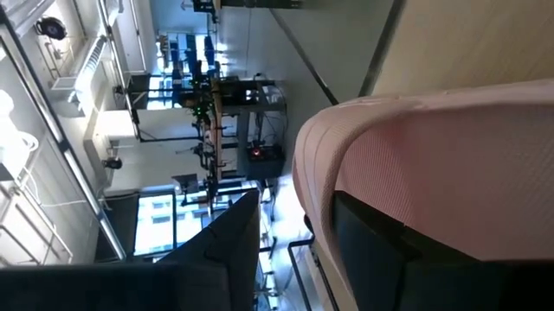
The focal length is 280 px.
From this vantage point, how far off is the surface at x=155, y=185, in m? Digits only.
3.965
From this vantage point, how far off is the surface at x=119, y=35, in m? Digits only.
4.010
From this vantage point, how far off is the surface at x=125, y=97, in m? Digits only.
4.082
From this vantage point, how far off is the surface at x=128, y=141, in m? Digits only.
3.875
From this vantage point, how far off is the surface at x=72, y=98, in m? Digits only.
3.100
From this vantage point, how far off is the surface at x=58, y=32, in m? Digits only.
3.137
